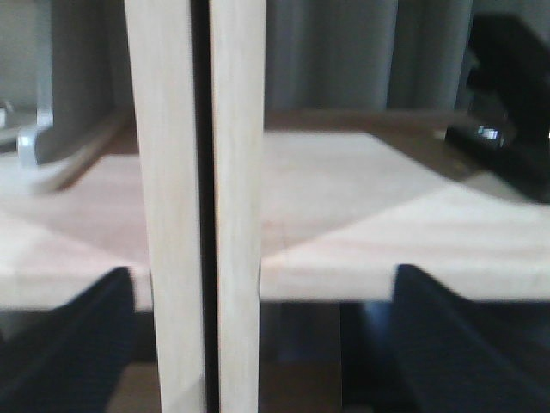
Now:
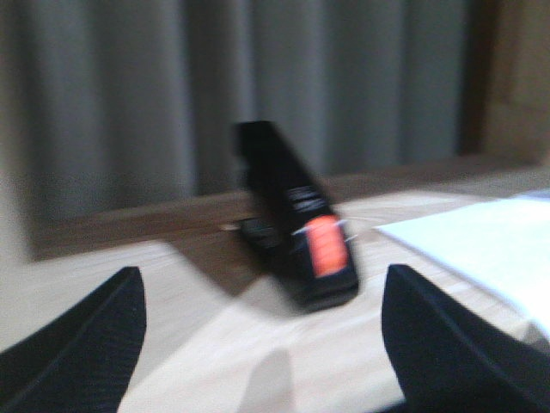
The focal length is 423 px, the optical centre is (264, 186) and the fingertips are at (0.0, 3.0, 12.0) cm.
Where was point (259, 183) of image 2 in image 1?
[494, 77]
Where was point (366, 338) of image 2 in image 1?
out of view
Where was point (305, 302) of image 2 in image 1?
[538, 194]
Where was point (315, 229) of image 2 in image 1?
out of view
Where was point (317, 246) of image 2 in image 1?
out of view
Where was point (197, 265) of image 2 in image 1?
[410, 155]
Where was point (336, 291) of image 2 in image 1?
out of view
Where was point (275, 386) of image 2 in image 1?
[519, 242]
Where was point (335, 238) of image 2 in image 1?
out of view
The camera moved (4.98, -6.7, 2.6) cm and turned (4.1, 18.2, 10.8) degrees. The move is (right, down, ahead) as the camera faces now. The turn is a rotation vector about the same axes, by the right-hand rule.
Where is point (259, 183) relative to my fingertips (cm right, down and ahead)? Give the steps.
Match in image 1: (494, 77)
Lens distortion: small
Without the rotation = (494, 77) rotated by (-4.1, -18.2, -10.8) degrees = (321, 94)
Parallax in y = 94 - 183 = -89 px
Pixels from centre = 94 - 186 = -92 px
Depth = (focal length * move down - pixels from centre * move ahead) / parallax = (423 * (-6.7) - (-92) * 2.6) / (-89) = (-2834.1 - (-239.2)) / (-89) = -2594.9 / (-89) = 29.2 cm
Right of the camera = (x - centre x) * depth / focal length = (259 - 264) * 29.2 / 423 = -0.3 cm
Down from the camera = (y - centre y) * depth / focal length = (183 - 186) * 29.2 / 423 = -0.2 cm
Offset = (right, down, depth) - fingertips = (-0.3, -0.2, 29.2) - (0.0, 3.0, 12.0) = (-0.3, -3.2, 17.2) cm
Is that point where the fingertips would close? no
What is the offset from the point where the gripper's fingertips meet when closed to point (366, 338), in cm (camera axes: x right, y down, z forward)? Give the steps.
Match in image 1: out of view, so can't triangulate
Depth by eye ~ 22.4 cm
Right of the camera = (x - centre x) * depth / focal length = (366 - 264) * 22.4 / 423 = 5.4 cm
Down from the camera = (y - centre y) * depth / focal length = (338 - 186) * 22.4 / 423 = 8.0 cm
Offset = (right, down, depth) - fingertips = (5.4, 8.0, 22.4) - (0.0, 3.0, 12.0) = (5.4, 5.0, 10.4) cm
Is that point where the fingertips would close? no
